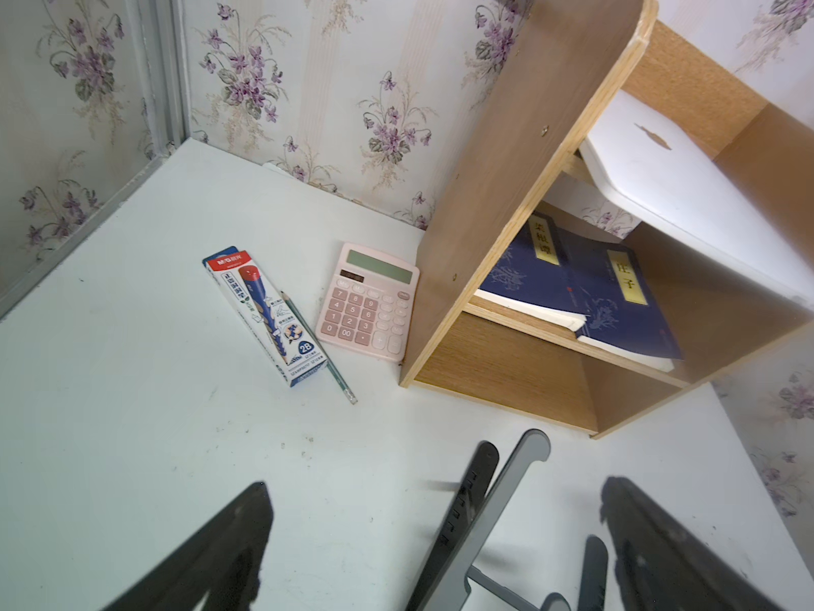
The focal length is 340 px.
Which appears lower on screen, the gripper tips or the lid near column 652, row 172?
The gripper tips.

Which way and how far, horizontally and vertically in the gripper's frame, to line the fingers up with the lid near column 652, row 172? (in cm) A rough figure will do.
Right by 15 centimetres; up by 5 centimetres.

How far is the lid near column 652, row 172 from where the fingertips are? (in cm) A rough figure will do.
26 centimetres.

